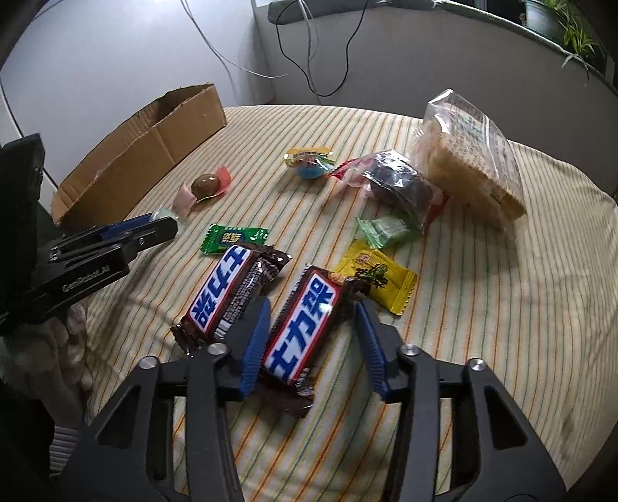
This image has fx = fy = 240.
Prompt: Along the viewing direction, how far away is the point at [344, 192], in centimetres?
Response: 17.8

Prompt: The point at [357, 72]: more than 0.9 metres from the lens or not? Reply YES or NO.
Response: NO

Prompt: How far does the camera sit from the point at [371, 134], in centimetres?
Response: 22.0

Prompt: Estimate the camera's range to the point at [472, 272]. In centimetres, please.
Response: 12.4

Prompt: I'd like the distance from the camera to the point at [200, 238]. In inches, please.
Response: 6.7

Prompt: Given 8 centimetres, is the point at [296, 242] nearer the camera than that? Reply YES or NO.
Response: NO

